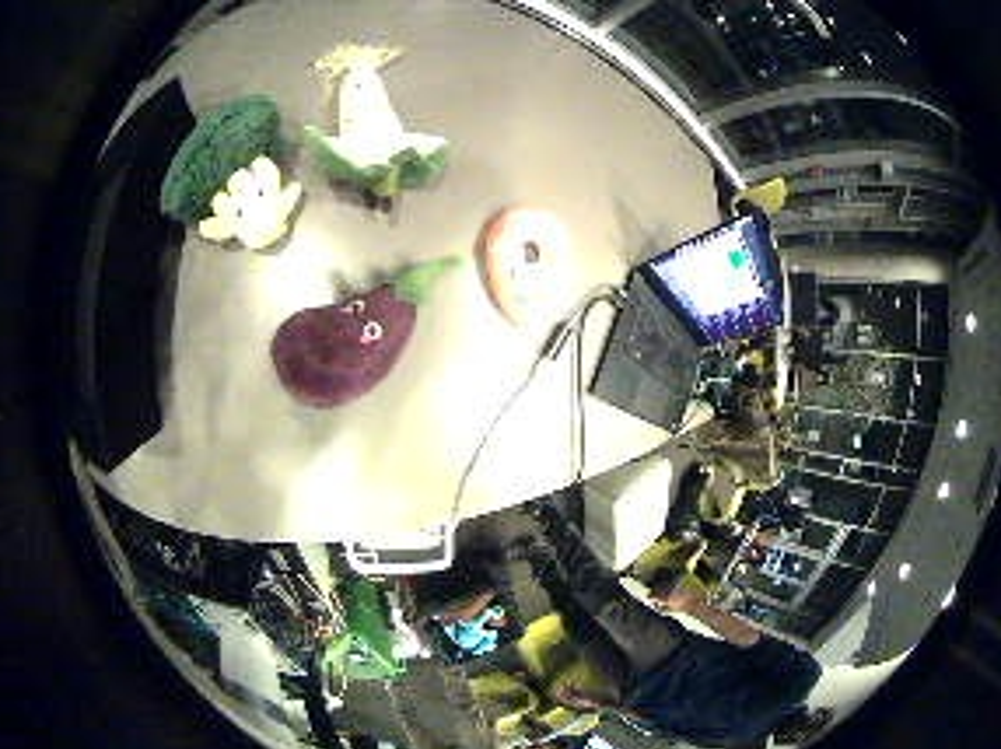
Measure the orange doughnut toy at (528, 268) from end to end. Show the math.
Real size ~ 15.0 cm
Edge pixels: (519, 206), (535, 317)
Size in the image = sqrt((535 - 519)**2 + (317 - 206)**2) = 112 px
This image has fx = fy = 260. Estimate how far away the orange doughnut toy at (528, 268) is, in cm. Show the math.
Distance from the camera = focal length * real size / size in the image = 260 * 15.0 / 112 = 34.8 cm
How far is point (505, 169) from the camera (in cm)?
32.3
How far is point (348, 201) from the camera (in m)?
0.225
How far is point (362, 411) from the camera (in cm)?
25.2
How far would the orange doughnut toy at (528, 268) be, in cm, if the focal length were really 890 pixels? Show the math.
Distance from the camera = focal length * real size / size in the image = 890 * 15.0 / 112 = 119.2 cm
